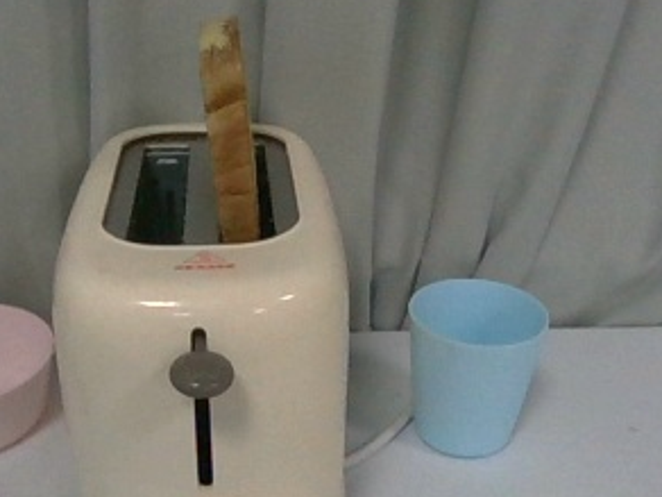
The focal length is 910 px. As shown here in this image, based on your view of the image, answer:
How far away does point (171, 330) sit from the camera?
352 mm

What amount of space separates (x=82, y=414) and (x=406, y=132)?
283 mm

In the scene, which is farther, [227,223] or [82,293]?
[227,223]

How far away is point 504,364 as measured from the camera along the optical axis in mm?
483

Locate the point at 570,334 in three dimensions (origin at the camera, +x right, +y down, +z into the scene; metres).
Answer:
(0.168, 0.062, 0.652)

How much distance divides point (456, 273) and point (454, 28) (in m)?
0.161

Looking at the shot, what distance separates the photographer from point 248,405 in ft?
1.215

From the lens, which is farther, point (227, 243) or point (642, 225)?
point (642, 225)

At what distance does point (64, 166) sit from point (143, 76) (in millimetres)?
74

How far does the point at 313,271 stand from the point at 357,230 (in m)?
0.211

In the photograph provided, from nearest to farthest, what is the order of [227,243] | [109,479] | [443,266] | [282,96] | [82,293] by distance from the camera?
1. [82,293]
2. [109,479]
3. [227,243]
4. [282,96]
5. [443,266]

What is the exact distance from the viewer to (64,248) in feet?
1.283

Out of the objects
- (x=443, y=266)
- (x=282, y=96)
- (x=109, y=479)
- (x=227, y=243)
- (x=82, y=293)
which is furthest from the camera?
(x=443, y=266)

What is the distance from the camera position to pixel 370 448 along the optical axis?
0.521 meters

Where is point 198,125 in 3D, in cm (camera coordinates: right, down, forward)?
(-7.8, -7.1, 53.4)

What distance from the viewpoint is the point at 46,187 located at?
1.774ft

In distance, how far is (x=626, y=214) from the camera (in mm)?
607

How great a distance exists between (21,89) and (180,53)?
9.2 centimetres

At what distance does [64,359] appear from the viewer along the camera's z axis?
0.374 metres

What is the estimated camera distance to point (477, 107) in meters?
0.551

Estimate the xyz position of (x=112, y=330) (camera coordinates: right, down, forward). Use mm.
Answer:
(-87, 32, 353)

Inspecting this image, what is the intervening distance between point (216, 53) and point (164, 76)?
4.79 inches

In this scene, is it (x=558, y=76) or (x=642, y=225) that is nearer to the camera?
(x=558, y=76)
